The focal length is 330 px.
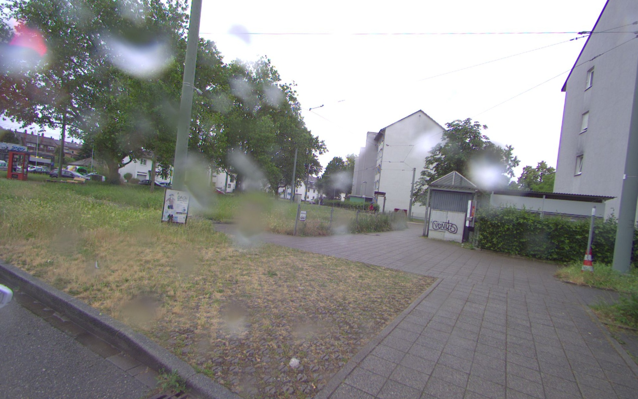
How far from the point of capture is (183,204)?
9.22m

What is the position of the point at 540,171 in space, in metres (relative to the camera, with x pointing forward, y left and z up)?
(69.82, -46.76, 7.51)

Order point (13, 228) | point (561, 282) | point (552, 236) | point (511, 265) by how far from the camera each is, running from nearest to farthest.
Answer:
point (13, 228), point (561, 282), point (511, 265), point (552, 236)

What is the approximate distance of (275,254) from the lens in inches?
309

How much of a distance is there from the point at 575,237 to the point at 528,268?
2989mm

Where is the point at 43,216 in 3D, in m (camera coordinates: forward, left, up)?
(6.65, 5.63, -0.15)

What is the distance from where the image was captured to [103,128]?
2645 centimetres

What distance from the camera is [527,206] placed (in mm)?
12768

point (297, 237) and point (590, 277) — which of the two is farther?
point (297, 237)

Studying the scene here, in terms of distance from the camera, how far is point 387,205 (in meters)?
54.8

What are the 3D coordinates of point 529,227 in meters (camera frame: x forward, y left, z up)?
(11.63, -7.42, -0.67)

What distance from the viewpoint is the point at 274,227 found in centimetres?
1232

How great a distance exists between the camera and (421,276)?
23.4ft

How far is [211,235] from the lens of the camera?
30.3 feet

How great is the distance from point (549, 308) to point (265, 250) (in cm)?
591

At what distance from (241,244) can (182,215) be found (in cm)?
205

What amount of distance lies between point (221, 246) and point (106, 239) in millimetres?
2379

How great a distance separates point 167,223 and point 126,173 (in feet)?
256

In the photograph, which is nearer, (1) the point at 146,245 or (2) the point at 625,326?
(2) the point at 625,326

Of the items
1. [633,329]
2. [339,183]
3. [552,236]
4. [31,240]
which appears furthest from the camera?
[339,183]

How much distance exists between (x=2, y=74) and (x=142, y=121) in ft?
38.5

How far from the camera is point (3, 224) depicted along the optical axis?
6.38m

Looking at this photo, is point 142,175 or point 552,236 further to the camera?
point 142,175
